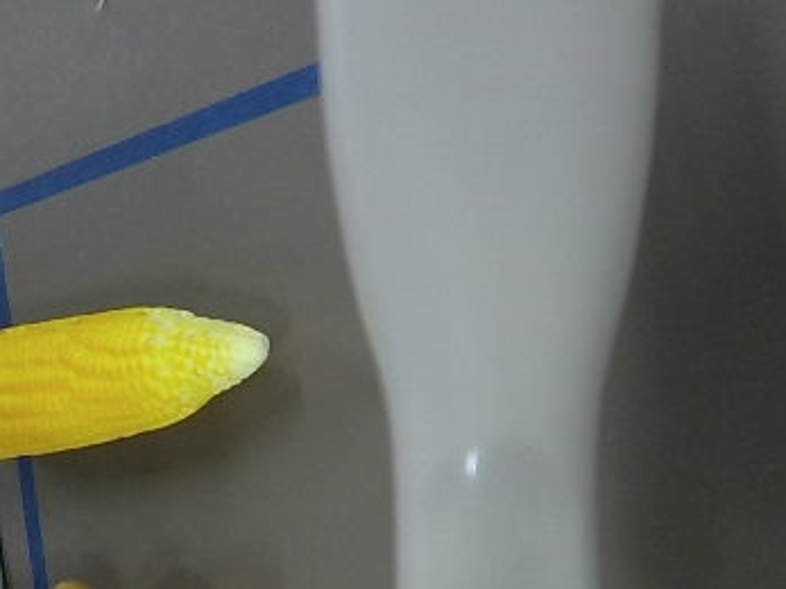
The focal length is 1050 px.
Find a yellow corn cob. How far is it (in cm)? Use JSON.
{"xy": [82, 381], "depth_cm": 35.5}
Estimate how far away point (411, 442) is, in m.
0.13
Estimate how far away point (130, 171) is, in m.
0.40
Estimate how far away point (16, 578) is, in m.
0.47
